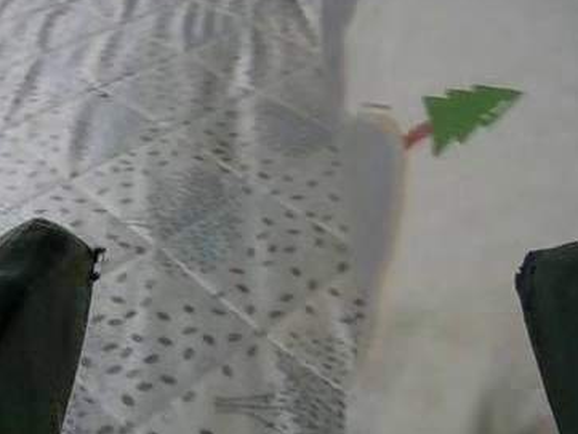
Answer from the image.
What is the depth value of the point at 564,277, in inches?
3.7 in
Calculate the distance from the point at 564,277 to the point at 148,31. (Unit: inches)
25.9 in
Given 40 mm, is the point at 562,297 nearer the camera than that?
no
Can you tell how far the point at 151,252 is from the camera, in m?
0.437 m
